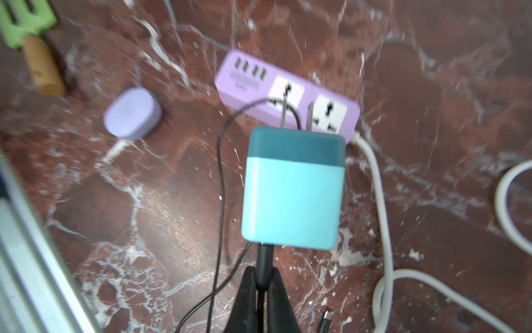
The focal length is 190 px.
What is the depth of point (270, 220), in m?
0.073
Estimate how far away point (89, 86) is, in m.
0.244
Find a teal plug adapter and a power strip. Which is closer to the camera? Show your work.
Teal plug adapter: at (296, 161), depth ≈ 7.3 cm
Power strip: at (248, 80), depth ≈ 20.9 cm
Depths: 7.3 < 20.9
Answer: teal plug adapter
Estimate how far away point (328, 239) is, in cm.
7.3
